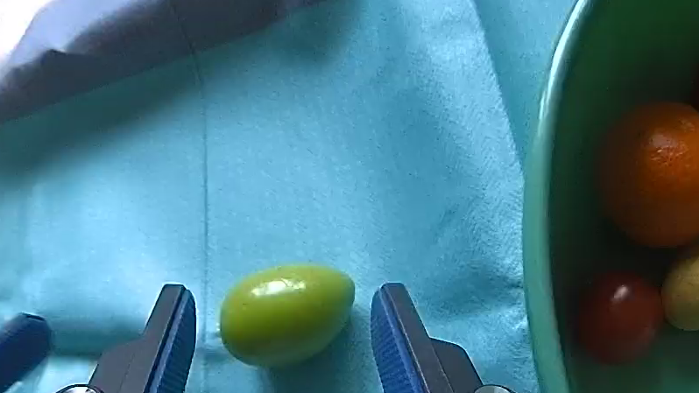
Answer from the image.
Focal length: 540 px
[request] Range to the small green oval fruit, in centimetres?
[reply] Roughly 16.1 cm.
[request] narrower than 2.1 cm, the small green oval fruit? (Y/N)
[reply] N
